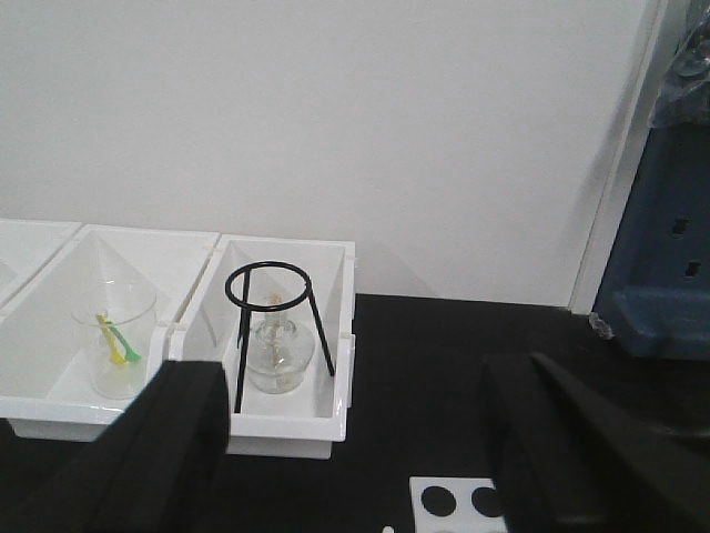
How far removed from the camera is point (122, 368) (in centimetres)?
57.2

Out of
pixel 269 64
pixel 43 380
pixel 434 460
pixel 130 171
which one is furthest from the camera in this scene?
pixel 130 171

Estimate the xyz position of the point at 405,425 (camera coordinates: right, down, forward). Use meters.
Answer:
(0.050, 0.172, 0.542)

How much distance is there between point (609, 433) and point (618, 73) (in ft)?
1.974

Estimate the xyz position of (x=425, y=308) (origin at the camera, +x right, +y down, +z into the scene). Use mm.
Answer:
(92, 74, 714)

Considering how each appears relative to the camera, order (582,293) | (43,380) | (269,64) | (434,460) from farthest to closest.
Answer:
(582,293)
(269,64)
(43,380)
(434,460)

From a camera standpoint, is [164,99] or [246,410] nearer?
[246,410]

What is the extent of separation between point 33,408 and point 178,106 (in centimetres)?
34.2

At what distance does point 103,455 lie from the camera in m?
0.080

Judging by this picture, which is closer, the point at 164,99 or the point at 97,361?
the point at 97,361

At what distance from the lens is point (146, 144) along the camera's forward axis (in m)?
0.647

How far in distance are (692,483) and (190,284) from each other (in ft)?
1.688

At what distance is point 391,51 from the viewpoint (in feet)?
1.918

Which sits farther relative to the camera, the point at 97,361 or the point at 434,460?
the point at 97,361

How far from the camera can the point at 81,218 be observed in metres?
0.698

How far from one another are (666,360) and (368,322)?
34.6 centimetres

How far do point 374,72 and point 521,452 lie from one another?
0.556 metres

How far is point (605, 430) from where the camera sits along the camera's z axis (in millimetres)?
82

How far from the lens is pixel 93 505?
0.226ft

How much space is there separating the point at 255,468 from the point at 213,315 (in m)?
0.156

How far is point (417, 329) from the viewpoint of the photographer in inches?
26.55

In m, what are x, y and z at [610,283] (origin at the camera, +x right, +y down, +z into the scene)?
(0.315, 0.040, 0.681)

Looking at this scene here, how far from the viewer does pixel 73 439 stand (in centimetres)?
50.4
